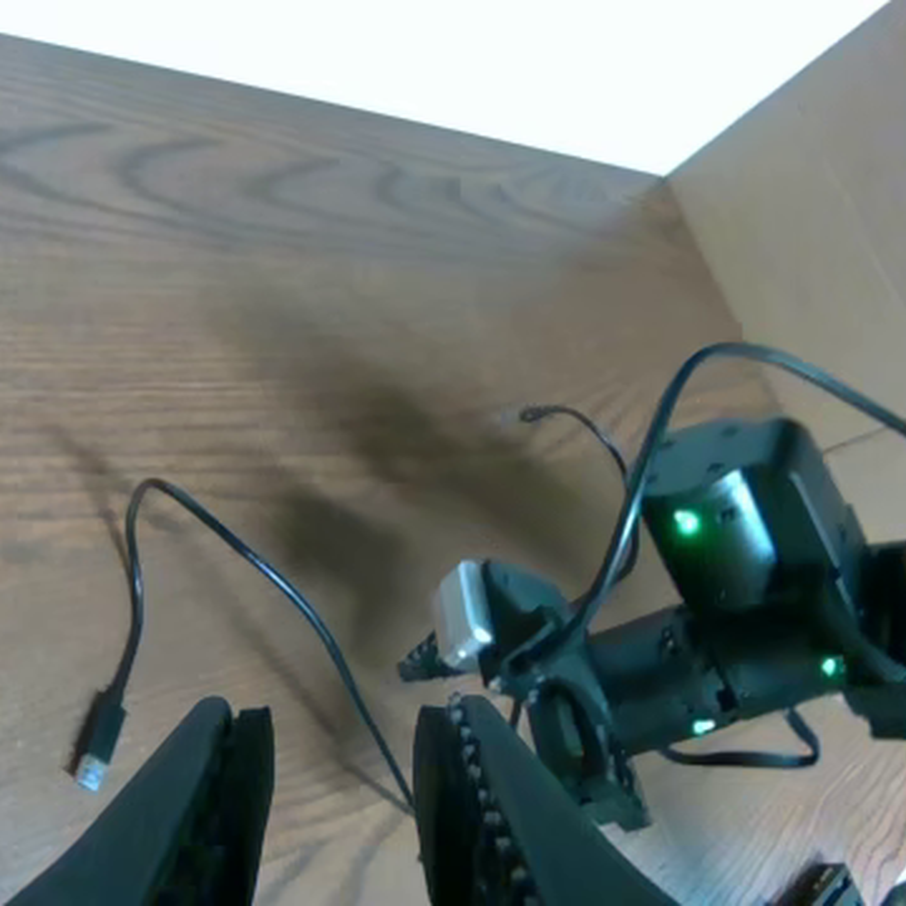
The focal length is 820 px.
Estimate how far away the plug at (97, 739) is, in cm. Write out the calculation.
Real span ≈ 4.5 cm
Edge pixels: (83, 786), (113, 690)
Span in pixels = √((113 − 83)² + (786 − 690)²) = 101 px
Distance = focal length × real span ÷ span in pixels = 820 × 4.5 ÷ 101 = 36.5 cm
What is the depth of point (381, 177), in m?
0.705
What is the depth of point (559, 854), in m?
0.061
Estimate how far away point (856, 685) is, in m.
0.311
